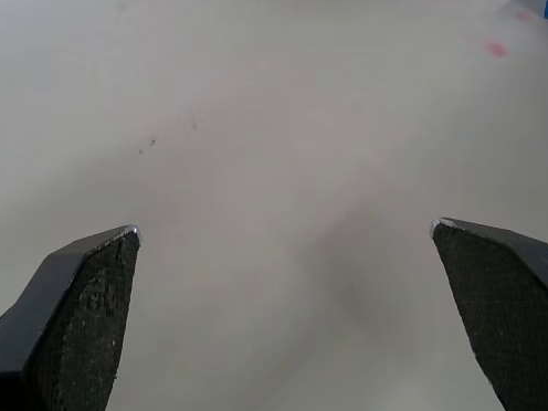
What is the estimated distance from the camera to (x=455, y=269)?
98 mm

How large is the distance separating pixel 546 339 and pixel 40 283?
0.257 ft

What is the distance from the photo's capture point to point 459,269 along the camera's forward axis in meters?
0.10

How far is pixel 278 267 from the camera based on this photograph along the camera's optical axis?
0.481 ft

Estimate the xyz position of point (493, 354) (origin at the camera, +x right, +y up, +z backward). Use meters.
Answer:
(0.041, -0.028, -0.083)

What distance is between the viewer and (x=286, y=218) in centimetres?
15.8

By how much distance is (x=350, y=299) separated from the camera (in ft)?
0.44

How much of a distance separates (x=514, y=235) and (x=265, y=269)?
81 millimetres

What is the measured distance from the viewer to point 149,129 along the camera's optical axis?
0.18 metres

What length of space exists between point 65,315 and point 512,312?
2.86 inches

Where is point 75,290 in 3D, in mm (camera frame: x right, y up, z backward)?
(-31, -13, -66)

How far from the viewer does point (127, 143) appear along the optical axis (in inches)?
7.04

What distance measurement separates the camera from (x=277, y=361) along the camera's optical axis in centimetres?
12.3

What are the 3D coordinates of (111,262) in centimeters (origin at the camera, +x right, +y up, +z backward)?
(-3.2, -1.1, -8.3)

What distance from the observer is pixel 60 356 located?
6.0 centimetres
